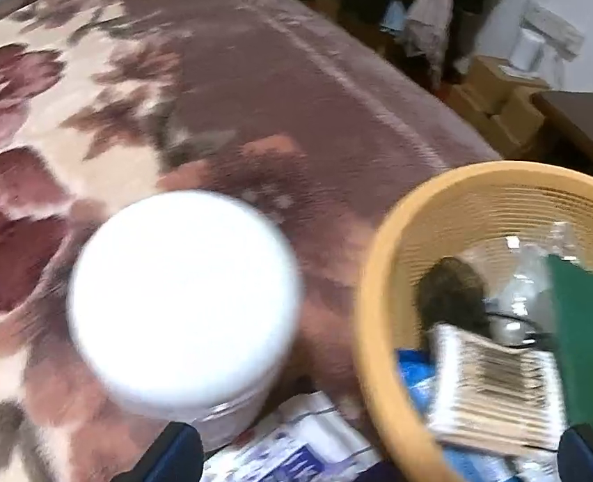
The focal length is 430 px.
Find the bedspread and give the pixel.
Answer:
[3,190]

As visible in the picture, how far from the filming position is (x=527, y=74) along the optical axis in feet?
4.33

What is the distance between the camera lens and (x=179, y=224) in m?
0.18

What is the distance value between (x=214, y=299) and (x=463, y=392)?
0.12 m

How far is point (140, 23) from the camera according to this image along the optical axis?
2.144ft

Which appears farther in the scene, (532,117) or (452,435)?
(532,117)

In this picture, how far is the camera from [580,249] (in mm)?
275

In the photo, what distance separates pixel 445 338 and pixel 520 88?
1336 millimetres

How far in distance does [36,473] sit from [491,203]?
1.213ft

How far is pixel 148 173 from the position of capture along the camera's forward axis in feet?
1.30

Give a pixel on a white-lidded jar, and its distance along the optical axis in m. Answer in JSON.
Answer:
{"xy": [184, 294], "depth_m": 0.165}

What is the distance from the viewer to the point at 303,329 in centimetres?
30.4

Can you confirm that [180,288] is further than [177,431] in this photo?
Yes

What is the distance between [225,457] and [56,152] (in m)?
0.39

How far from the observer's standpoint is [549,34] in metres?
1.23

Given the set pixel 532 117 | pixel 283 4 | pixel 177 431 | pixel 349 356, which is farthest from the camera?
pixel 532 117

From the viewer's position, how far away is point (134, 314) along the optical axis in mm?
157

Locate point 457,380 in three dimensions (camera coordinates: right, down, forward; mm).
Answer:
(78, 68, 192)

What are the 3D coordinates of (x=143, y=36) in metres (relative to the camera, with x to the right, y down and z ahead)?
(-0.259, -0.333, 0.612)
